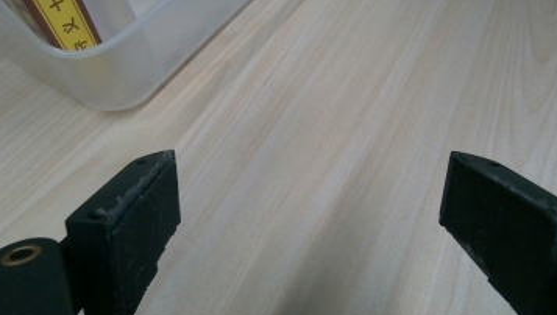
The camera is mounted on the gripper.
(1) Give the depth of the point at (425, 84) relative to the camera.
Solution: around 19.5 centimeters
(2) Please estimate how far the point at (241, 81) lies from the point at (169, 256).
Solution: around 10.2 centimeters
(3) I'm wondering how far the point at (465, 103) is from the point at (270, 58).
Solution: around 11.5 centimeters
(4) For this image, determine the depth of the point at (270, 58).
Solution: around 20.4 centimeters
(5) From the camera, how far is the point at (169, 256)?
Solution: around 14.6 centimeters
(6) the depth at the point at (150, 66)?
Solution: around 16.6 centimeters
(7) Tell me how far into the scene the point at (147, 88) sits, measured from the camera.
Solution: around 17.6 centimeters
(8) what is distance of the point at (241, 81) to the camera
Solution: around 19.5 centimeters
